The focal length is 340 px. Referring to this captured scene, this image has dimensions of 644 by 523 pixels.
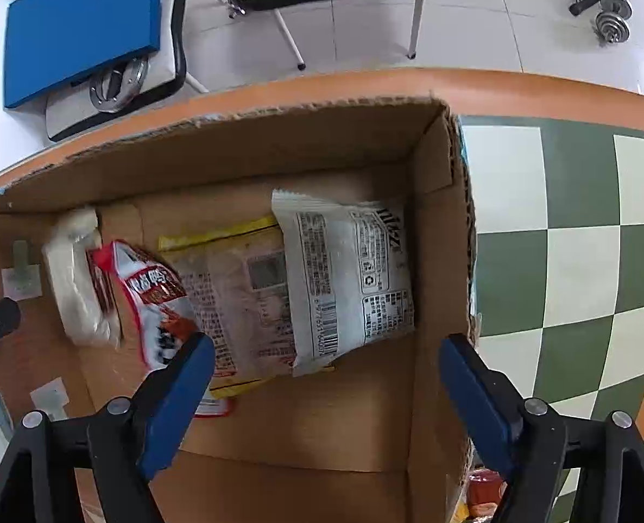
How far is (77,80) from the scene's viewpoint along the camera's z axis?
51.7cm

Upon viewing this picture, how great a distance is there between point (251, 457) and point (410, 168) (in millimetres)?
255

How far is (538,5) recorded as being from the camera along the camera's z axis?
702 mm

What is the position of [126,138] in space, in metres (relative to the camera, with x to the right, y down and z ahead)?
(-0.078, -0.048, 0.110)

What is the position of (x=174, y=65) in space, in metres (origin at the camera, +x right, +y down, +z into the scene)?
(-0.276, -0.360, 0.502)

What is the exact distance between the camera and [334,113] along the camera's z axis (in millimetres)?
105

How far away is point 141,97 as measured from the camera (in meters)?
0.527

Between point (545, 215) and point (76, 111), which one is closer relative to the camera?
point (545, 215)

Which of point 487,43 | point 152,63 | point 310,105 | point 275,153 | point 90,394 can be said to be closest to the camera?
point 310,105

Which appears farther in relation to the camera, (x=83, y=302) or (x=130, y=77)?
(x=130, y=77)

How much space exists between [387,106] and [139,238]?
0.207m

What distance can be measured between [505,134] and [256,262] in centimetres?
18.2

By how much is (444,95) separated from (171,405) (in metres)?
0.220

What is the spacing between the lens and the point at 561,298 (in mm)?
202

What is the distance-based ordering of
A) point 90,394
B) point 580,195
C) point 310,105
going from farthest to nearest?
point 90,394
point 580,195
point 310,105

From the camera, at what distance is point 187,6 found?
2.779 ft

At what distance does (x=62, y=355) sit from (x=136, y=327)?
0.344 feet

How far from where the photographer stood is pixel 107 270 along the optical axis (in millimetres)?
228

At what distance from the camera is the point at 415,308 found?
0.193m

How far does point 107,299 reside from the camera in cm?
23.6

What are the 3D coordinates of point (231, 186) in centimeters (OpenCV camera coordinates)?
(-5.9, -4.9, 20.9)

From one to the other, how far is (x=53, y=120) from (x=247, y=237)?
0.758 metres

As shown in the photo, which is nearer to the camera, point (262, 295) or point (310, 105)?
point (310, 105)
